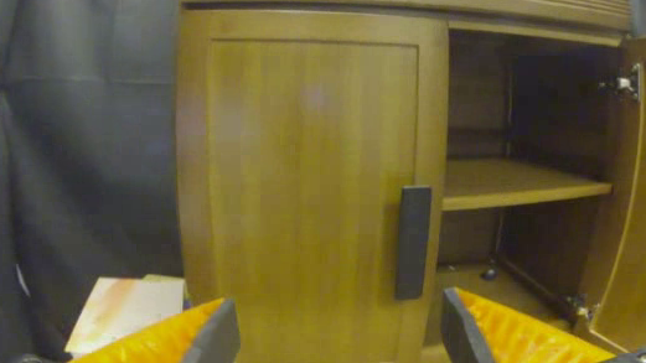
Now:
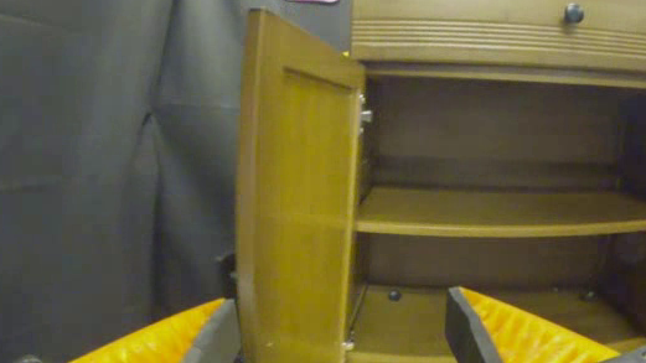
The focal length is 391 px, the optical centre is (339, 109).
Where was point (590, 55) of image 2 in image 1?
moved
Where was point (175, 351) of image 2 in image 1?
on the gripper
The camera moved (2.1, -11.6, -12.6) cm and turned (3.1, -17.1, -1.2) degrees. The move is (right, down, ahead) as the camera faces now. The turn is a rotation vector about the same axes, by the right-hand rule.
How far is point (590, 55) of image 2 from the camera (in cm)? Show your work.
Match in image 1: it moved, so can't triangulate
Depth by eye ~ 23.6 cm
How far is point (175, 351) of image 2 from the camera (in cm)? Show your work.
Match in image 1: it moves with the camera, so can't triangulate
Depth by eye ~ 9.0 cm
